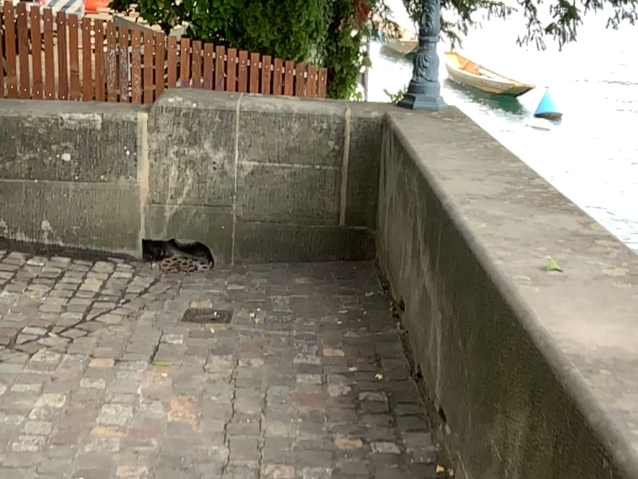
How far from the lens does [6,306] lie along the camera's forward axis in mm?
4300

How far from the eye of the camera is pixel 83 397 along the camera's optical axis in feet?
11.2

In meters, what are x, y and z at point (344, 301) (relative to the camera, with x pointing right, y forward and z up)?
(0.12, 4.73, -0.28)

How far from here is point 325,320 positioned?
442 centimetres

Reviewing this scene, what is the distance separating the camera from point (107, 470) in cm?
290

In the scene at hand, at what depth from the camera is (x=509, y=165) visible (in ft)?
12.8

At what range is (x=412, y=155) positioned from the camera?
4.13 m

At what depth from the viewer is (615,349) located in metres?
2.00

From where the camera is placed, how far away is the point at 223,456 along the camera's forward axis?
3.04 metres

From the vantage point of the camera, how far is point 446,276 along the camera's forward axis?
3.19 m

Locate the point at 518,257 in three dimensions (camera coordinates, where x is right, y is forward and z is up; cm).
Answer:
(51, 262, -5)
